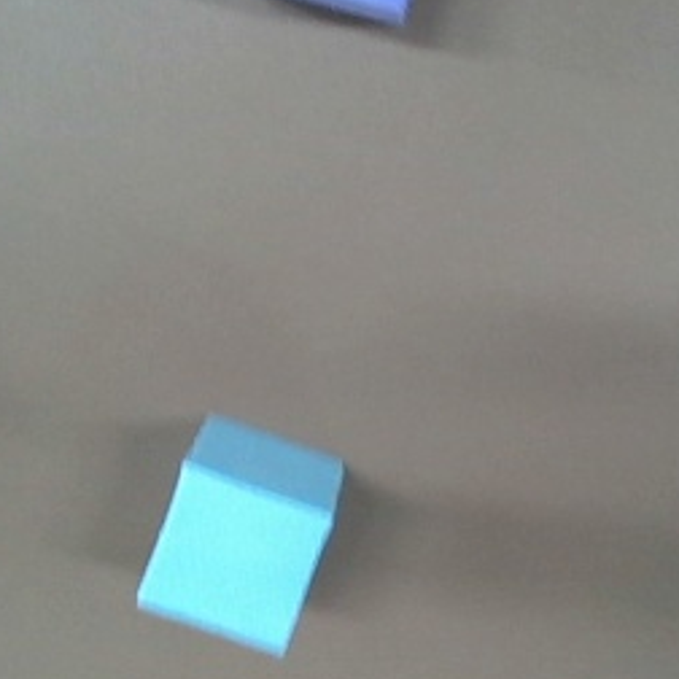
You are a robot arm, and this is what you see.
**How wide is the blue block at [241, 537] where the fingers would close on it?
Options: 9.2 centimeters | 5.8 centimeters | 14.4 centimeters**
5.8 centimeters

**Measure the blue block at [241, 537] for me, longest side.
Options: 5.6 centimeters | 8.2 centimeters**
8.2 centimeters

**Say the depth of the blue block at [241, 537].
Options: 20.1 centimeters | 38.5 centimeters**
38.5 centimeters

